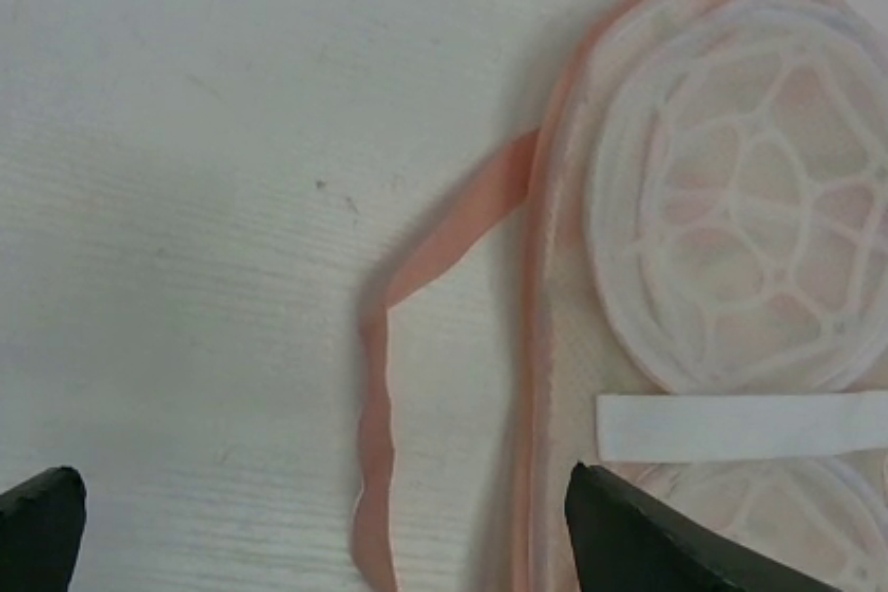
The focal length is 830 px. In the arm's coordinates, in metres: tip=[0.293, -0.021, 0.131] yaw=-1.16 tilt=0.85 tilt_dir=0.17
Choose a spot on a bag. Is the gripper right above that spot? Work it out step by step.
Bag: pixel (728, 176)
Going straight down, the gripper lands at: (252, 404)
Gap right in the picture ≈ 0.182 m
Gap up in the picture ≈ 0.083 m
Picture right, in the arm's axes = (cos(yaw), sin(yaw)) = (cos(-1.16), sin(-1.16)) = (0.399, -0.917)
Picture up, in the arm's axes = (-sin(yaw), cos(yaw)) = (0.917, 0.399)
Move = gap right * picture right + gap up * picture up = 0.182 * (0.399, -0.917) + 0.083 * (0.917, 0.399) = (0.149, -0.134) m
New position = tip + move = (0.293, -0.021) + (0.149, -0.134) = (0.442, -0.155) m
Distance to move = sqrt(0.149^2 + (-0.134)^2) = 0.200 m
Lined up (within 0.02 m)? 0.200 >= 0.02, so no
